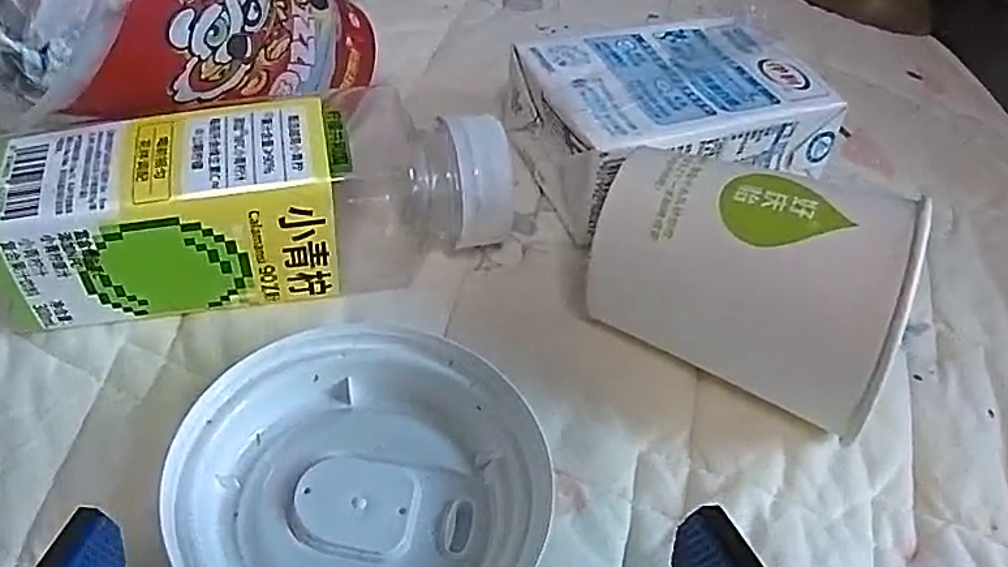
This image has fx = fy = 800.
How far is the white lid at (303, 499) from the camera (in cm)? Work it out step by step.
Real size ≈ 9.8 cm
Edges: (160, 499), (550, 499)
Apparent size = 550 - 160 = 390 px
Distance = focal length * real size / apparent size = 800 * 9.8 / 390 = 20.1 cm
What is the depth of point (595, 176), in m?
0.23
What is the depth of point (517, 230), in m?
0.27
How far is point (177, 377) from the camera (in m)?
0.23
